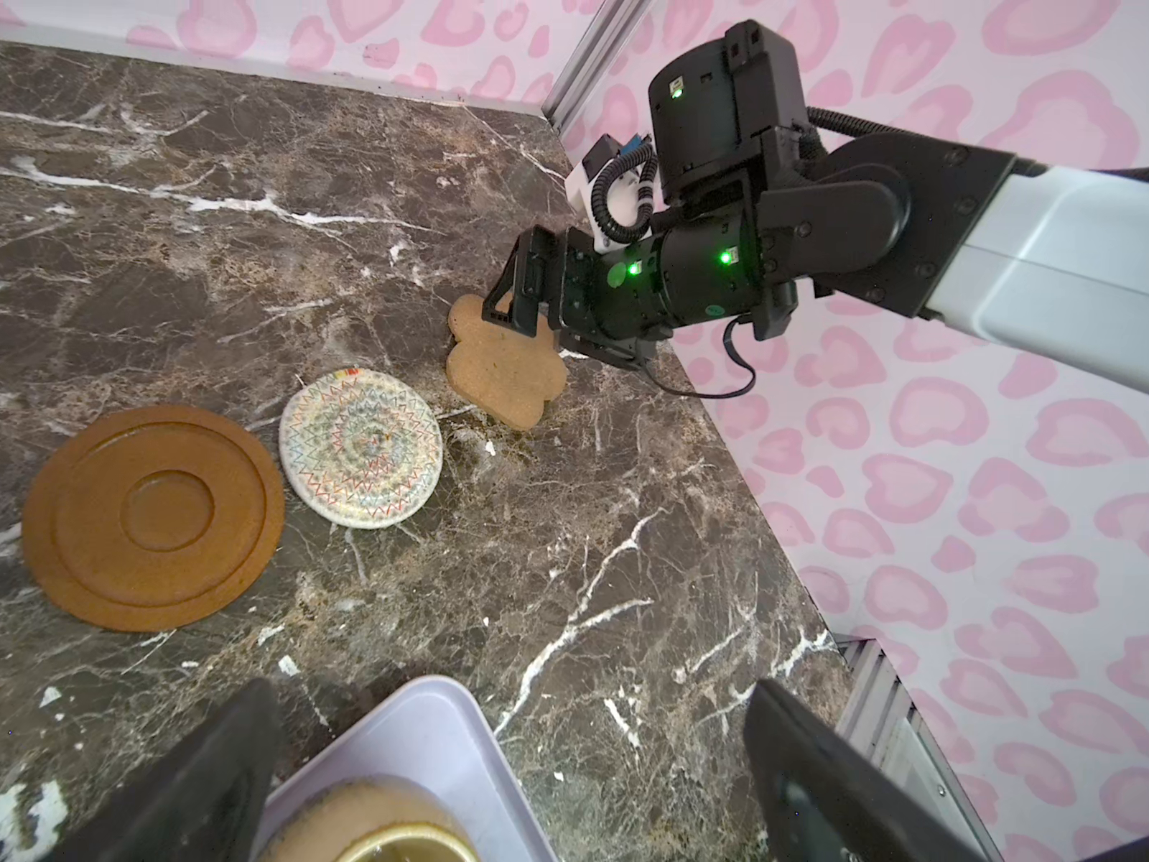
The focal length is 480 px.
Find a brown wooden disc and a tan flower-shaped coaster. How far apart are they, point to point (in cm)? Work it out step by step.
Brown wooden disc: pixel (154, 510), depth ≈ 24.7 cm
Tan flower-shaped coaster: pixel (504, 369), depth ≈ 40.5 cm
Offset in the image plane ≈ 19.7 cm
Depth offset = 40.5 - 24.7 = 15.8 cm
Distance = √(offset in the image plane² + depth offset²) = √(19.7² + 15.8²) = 25.3 cm
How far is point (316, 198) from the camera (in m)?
0.380
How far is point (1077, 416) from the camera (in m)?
0.399
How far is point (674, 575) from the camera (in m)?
0.428
